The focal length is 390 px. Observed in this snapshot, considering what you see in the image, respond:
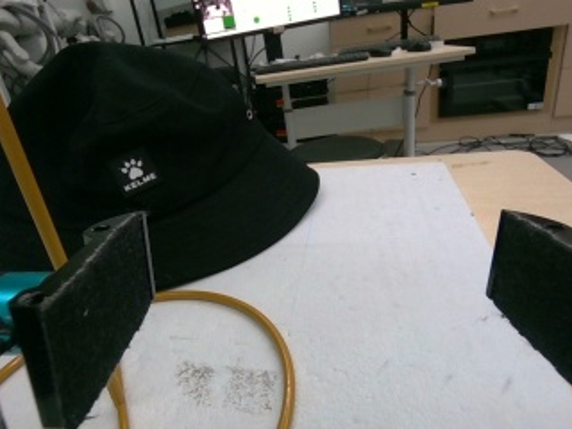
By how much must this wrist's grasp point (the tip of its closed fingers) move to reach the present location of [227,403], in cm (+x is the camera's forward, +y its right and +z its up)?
(5.9, -3.2, -7.7)

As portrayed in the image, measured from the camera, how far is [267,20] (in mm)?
1646

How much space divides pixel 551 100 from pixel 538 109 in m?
0.076

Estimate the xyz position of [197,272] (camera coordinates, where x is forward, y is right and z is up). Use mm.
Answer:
(263, -60, -39)

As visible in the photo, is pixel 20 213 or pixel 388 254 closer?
pixel 388 254

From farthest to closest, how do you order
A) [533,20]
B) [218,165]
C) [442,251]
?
[533,20], [218,165], [442,251]

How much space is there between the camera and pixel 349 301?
0.224 meters

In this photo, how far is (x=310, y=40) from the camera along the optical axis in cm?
285.3

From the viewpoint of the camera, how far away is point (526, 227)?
0.089 metres

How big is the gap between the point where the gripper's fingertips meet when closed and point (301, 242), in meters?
0.181

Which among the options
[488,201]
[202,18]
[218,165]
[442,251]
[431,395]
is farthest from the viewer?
[202,18]

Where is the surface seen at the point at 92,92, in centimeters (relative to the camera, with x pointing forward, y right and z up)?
(28.0, -14.2, 9.0)

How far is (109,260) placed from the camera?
0.079 meters

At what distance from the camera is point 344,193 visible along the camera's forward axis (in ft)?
1.188

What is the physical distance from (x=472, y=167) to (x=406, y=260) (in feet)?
0.753

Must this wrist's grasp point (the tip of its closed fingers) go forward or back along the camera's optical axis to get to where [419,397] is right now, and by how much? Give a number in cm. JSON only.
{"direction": "forward", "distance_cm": 5.0}

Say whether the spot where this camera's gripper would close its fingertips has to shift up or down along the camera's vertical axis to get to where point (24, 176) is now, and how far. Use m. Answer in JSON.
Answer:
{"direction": "up", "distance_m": 0.019}

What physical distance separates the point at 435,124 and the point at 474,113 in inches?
9.65

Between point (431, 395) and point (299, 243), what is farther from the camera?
point (299, 243)

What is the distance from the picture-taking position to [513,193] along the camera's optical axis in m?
0.355

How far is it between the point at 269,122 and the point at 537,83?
1.720m

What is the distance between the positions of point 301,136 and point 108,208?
1.769 m

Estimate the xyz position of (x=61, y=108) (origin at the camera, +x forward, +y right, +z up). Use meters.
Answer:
(0.289, -0.170, 0.080)

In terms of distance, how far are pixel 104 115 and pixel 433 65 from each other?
2.439 m

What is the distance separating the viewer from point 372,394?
16.6 centimetres

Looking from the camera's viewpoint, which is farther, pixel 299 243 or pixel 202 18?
pixel 202 18

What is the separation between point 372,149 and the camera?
1.211 m
